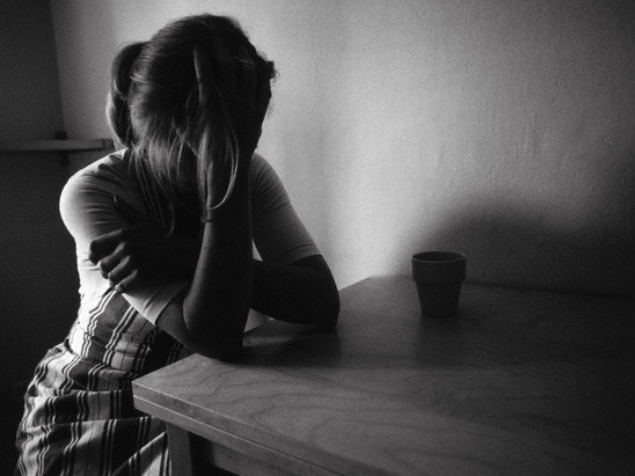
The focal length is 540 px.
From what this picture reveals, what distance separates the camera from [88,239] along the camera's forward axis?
0.85 meters

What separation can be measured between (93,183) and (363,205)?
0.58 metres

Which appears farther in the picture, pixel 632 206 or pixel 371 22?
pixel 371 22

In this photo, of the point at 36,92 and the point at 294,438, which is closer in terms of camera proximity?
the point at 294,438

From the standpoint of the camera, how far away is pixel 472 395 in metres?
0.58

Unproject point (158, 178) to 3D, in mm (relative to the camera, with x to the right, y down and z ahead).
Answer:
(-270, -100, 907)

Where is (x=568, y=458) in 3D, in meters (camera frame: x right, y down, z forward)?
(0.21, 0.19, 0.46)

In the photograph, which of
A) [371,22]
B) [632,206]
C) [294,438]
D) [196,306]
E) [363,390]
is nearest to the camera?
[294,438]

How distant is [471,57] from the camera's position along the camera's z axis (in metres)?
1.01

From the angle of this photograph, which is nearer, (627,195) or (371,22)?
(627,195)

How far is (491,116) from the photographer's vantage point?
1.01 meters

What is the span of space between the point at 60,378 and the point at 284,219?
0.48 metres

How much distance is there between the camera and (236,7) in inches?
52.3

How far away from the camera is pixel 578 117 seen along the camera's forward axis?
3.04 feet

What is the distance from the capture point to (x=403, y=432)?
505mm

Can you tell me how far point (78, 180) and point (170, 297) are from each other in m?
0.29

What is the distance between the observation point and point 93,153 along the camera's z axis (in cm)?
177

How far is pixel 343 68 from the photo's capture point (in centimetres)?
118

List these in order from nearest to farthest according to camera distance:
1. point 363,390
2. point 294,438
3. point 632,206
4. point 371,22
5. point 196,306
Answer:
point 294,438 < point 363,390 < point 196,306 < point 632,206 < point 371,22

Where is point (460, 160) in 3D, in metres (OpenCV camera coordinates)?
(0.28, -0.15, 1.06)

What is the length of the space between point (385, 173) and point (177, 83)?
0.52 meters

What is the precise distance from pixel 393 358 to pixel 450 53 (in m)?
0.64

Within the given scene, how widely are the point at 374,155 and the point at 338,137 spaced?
0.10m
